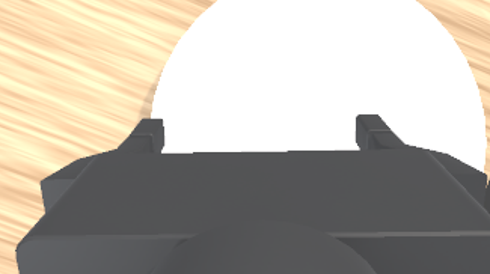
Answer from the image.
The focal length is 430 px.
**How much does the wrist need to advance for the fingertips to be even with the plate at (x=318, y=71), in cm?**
The plate: 8.6 cm.

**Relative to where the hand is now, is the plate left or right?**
Hmm, right.

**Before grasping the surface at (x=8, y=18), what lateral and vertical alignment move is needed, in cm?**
Slide 14.1 cm left and 3.7 cm up.

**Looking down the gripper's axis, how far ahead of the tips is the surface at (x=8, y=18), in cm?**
7.6 cm more.

